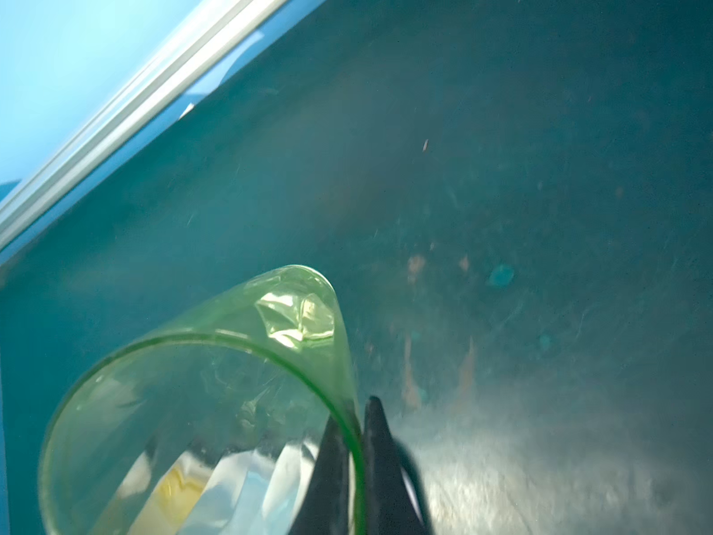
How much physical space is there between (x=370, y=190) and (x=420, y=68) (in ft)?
0.376

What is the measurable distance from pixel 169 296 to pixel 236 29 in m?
0.316

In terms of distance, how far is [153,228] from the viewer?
0.418m

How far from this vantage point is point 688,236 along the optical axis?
0.205 meters

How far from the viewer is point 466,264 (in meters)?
0.258

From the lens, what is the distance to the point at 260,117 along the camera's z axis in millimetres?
346

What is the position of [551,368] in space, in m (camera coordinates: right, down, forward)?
(0.146, 0.070, 0.235)

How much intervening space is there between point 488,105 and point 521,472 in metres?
0.274

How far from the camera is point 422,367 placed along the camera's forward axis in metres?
0.272

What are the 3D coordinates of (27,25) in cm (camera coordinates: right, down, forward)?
(-32.3, -22.2, 26.6)

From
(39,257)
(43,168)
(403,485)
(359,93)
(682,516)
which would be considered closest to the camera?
(403,485)

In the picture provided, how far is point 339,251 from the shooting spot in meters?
0.304

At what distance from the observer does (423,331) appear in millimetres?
272

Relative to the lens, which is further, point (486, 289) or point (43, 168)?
point (43, 168)

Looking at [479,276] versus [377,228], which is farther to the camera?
[377,228]

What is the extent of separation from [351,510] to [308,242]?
26.0 cm

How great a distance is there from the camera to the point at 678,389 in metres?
0.209
